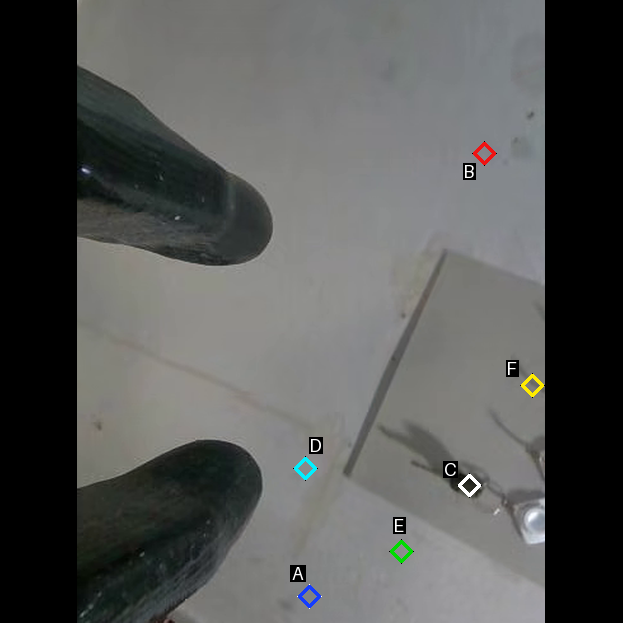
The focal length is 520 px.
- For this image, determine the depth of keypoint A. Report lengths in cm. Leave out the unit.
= 62.4
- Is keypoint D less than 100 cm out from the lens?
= Yes.
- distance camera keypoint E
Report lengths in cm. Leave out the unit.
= 59.6
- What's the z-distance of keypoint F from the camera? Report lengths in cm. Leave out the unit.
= 57.4
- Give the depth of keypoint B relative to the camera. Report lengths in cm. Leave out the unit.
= 62.9
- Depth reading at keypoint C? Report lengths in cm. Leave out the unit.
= 56.6
